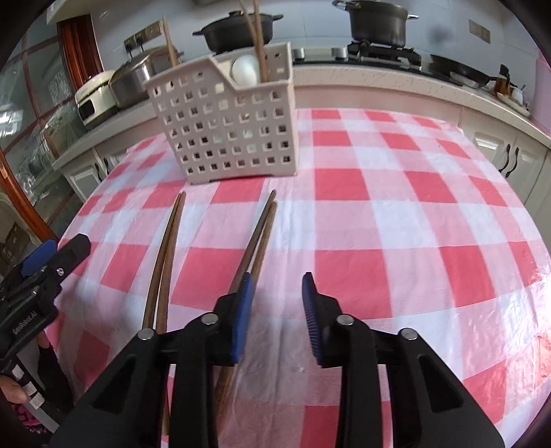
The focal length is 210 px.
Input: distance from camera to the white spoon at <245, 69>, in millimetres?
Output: The camera is 184 mm from the white spoon at <245, 69>.
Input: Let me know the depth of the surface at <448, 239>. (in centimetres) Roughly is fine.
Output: Approximately 15 cm.
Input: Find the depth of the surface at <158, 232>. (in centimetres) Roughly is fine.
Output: 21 cm, roughly.
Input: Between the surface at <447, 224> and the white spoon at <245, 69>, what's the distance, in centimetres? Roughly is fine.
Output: Around 27 cm, point to point.
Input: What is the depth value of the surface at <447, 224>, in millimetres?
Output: 159 mm from the camera.
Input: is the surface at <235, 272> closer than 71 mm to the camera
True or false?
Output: false
